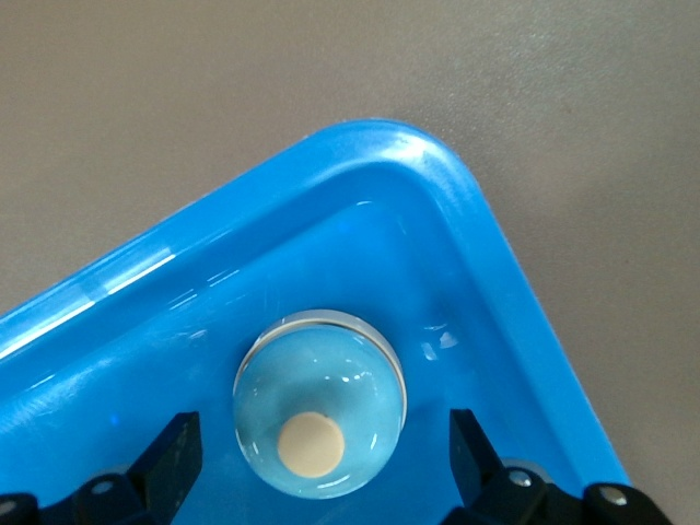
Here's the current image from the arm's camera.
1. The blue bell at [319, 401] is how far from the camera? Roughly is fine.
About 0.13 m.
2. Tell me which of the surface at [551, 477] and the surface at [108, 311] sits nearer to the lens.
The surface at [108, 311].
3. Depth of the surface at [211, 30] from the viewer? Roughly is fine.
The camera is 0.16 m from the surface at [211, 30].
